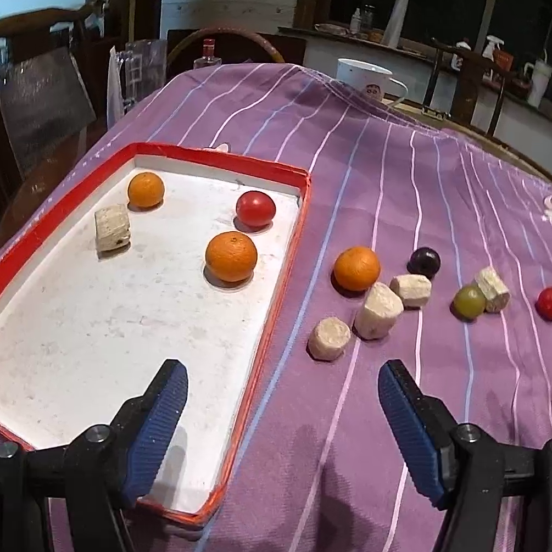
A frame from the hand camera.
**Question:** If a detector's box slid from the pale chunk onto the red tomato located at (551, 303) by mistake, did it slide right or left?
**Answer:** right

**Question:** If a depth cutoff kept only the closer of the white mug and the pale chunk, would the white mug be kept?
**Answer:** no

**Question:** With a dark bar growing down from the image's top, would the white mug stay uncovered longer than the dark grape located at (424, 262)?
**Answer:** no

**Question:** To tow the white mug over to the red tomato located at (551, 303), which way should the robot drag it, left or right?
**Answer:** right

**Question:** A rope from the camera is just long enough to reach the white mug. Would it reach the dark grape located at (424, 262) too?
**Answer:** yes

**Question:** Which way would a fan aimed from the green grape located at (469, 301) at the pale chunk push the air, left or right as seen by the camera?
**Answer:** left

